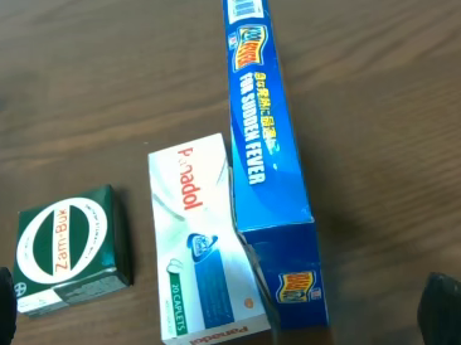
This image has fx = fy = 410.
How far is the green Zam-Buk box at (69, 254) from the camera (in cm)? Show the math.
Real size ≈ 6.2 cm
Edges: (54, 203), (83, 300)
Apparent size = sqrt((83 - 54)^2 + (300 - 203)^2) = 101 px
Depth = focal length * real size / apparent size = 410 * 6.2 / 101 = 25.2 cm
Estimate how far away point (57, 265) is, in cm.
22.7
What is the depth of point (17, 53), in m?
0.44
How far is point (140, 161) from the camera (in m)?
0.30
